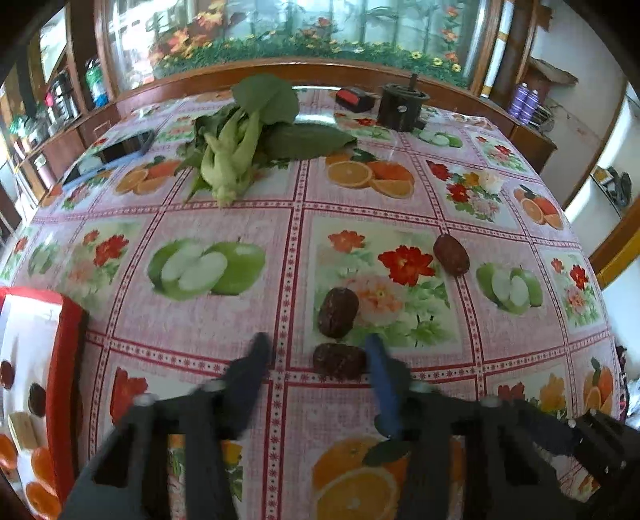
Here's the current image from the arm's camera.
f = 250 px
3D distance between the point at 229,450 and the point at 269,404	3.4 centimeters
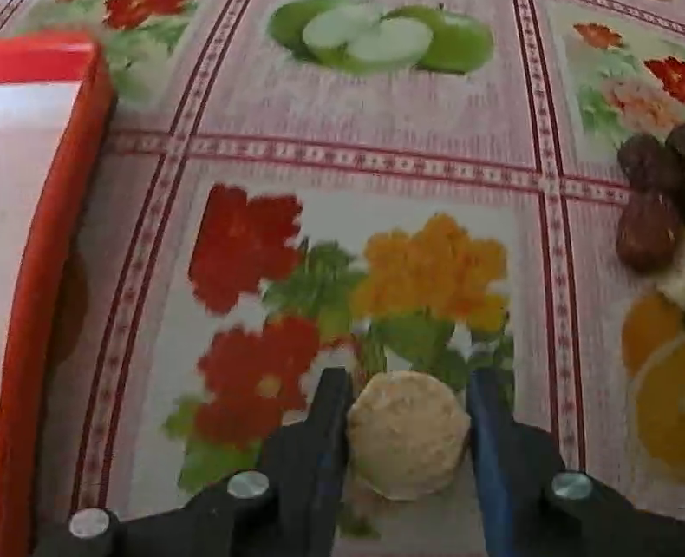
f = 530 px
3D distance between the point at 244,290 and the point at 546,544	9.9 centimeters
